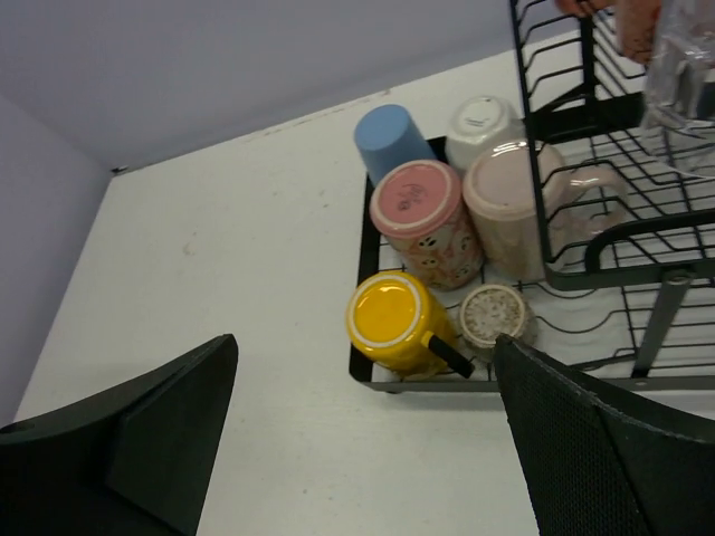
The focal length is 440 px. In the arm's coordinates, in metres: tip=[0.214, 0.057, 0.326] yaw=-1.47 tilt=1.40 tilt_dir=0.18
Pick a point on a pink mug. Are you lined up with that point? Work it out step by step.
Pink mug: at (418, 211)
Where the gripper would land if lowered straight down: (515, 444)
Gap right in the picture ≈ -0.031 m
Gap up in the picture ≈ 0.177 m
Picture right, in the arm's axes = (cos(yaw), sin(yaw)) = (cos(-1.47), sin(-1.47)) = (0.101, -0.995)
Picture up, in the arm's axes = (-sin(yaw), cos(yaw)) = (0.995, 0.101)
Move = gap right · picture right + gap up · picture up = -0.031 · (0.101, -0.995) + 0.177 · (0.995, 0.101) = (0.173, 0.049) m
New position = tip + move = (0.214, 0.057) + (0.173, 0.049) = (0.387, 0.106) m
Distance to move = √(0.173² + 0.049²) = 0.180 m
Lined up (within 0.02 m)? 0.180 ≥ 0.02, so no
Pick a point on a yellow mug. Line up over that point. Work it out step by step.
Yellow mug: at (400, 328)
Where the gripper would land if lowered straight down: (515, 444)
Gap right in the picture ≈ -0.066 m
Gap up in the picture ≈ 0.085 m
Picture right, in the arm's axes = (cos(yaw), sin(yaw)) = (cos(-1.47), sin(-1.47)) = (0.101, -0.995)
Picture up, in the arm's axes = (-sin(yaw), cos(yaw)) = (0.995, 0.101)
Move = gap right · picture right + gap up · picture up = -0.066 · (0.101, -0.995) + 0.085 · (0.995, 0.101) = (0.078, 0.074) m
New position = tip + move = (0.214, 0.057) + (0.078, 0.074) = (0.292, 0.131) m
Distance to move = √(0.078² + 0.074²) = 0.108 m
Lined up before the move (within 0.02 m)? 0.108 ≥ 0.02, so no
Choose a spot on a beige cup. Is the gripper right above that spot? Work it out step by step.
Beige cup: at (497, 190)
Where the gripper would land if lowered straight down: (515, 444)
Gap right in the picture ≈ 0.037 m (measured parallel to the ground, though from here the point appears left of the landing spot)
Gap up in the picture ≈ 0.175 m
Picture right, in the arm's axes = (cos(yaw), sin(yaw)) = (cos(-1.47), sin(-1.47)) = (0.101, -0.995)
Picture up, in the arm's axes = (-sin(yaw), cos(yaw)) = (0.995, 0.101)
Move = gap right · picture right + gap up · picture up = 0.037 · (0.101, -0.995) + 0.175 · (0.995, 0.101) = (0.178, -0.019) m
New position = tip + move = (0.214, 0.057) + (0.178, -0.019) = (0.392, 0.038) m
Distance to move = √(0.178² + (-0.019)²) = 0.179 m
Lined up (within 0.02 m)? 0.179 ≥ 0.02, so no
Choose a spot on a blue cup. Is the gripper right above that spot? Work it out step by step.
Blue cup: at (388, 139)
Where the gripper would land if lowered straight down: (515, 444)
Gap right in the picture ≈ -0.052 m
Gap up in the picture ≈ 0.261 m
Picture right, in the arm's axes = (cos(yaw), sin(yaw)) = (cos(-1.47), sin(-1.47)) = (0.101, -0.995)
Picture up, in the arm's axes = (-sin(yaw), cos(yaw)) = (0.995, 0.101)
Move = gap right · picture right + gap up · picture up = -0.052 · (0.101, -0.995) + 0.261 · (0.995, 0.101) = (0.254, 0.078) m
New position = tip + move = (0.214, 0.057) + (0.254, 0.078) = (0.468, 0.135) m
Distance to move = √(0.254² + 0.078²) = 0.266 m
Lined up (within 0.02 m)? 0.266 ≥ 0.02, so no
